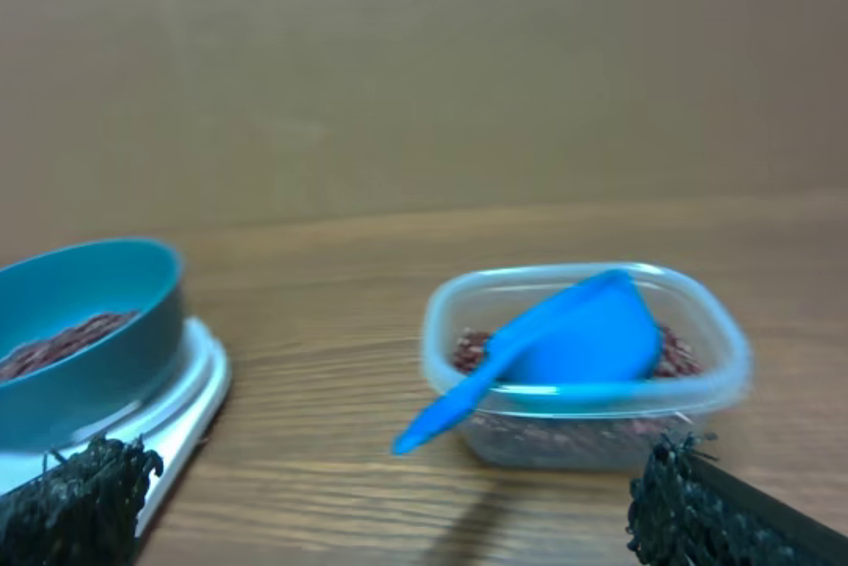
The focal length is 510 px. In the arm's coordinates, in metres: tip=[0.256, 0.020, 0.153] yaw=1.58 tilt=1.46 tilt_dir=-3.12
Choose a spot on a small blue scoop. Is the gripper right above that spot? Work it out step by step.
Small blue scoop: pixel (584, 337)
Going straight down, the gripper lands: below the image
Error right in the image ~ 0.080 m
Error up in the image ~ 0.129 m
Image right, in the arm's axes = (cos(yaw), sin(yaw)) = (cos(1.58), sin(1.58)) = (-0.009, 1.000)
Image up, in the arm's axes = (-sin(yaw), cos(yaw)) = (-1.000, -0.009)
Move = error right * image right + error up * image up = 0.080 * (-0.009, 1.000) + 0.129 * (-1.000, -0.009) = (-0.130, 0.079) m
Goal = tip + move = (0.256, 0.020) + (-0.130, 0.079) = (0.126, 0.099) m
Length of the move = sqrt((-0.130)**2 + 0.079**2) = 0.152 m
Lined up (within 0.02 m)? 0.152 >= 0.02, so no
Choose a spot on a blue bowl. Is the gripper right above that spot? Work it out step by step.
Blue bowl: pixel (113, 275)
Going straight down, the gripper lands: below the image
Error right in the image ~ -0.228 m
Error up in the image ~ 0.268 m
Image right, in the arm's axes = (cos(yaw), sin(yaw)) = (cos(1.58), sin(1.58)) = (-0.009, 1.000)
Image up, in the arm's axes = (-sin(yaw), cos(yaw)) = (-1.000, -0.009)
Move = error right * image right + error up * image up = -0.228 * (-0.009, 1.000) + 0.268 * (-1.000, -0.009) = (-0.266, -0.230) m
Goal = tip + move = (0.256, 0.020) + (-0.266, -0.230) = (-0.010, -0.210) m
Length of the move = sqrt((-0.266)**2 + (-0.230)**2) = 0.352 m
Lined up (within 0.02 m)? 0.352 >= 0.02, so no
